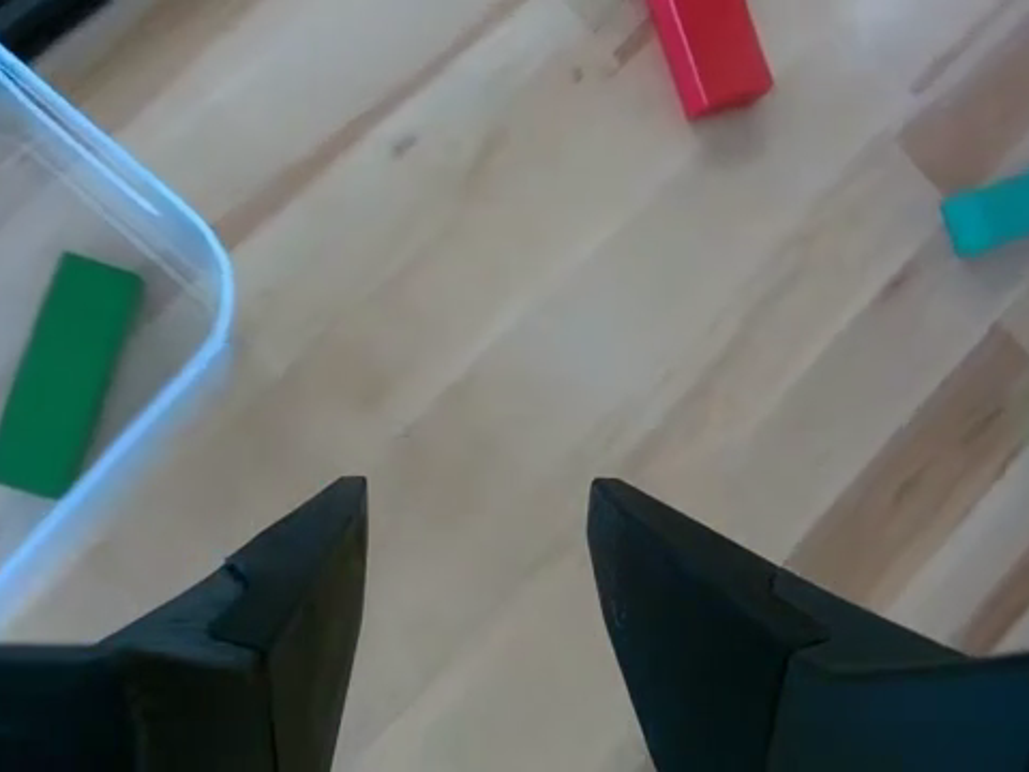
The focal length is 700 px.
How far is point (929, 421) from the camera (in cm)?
27.8
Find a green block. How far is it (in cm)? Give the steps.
Pixel: (86, 318)
Edge pixels: (24, 490), (104, 264)
Apparent size = sqrt((104 - 24)^2 + (490 - 264)^2) = 240 px
Real size ≈ 7.7 cm
Distance = focal length * real size / apparent size = 700 * 7.7 / 240 = 22.5 cm
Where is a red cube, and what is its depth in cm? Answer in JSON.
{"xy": [719, 67], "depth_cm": 26.0}
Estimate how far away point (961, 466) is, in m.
0.278
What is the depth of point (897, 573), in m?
0.272
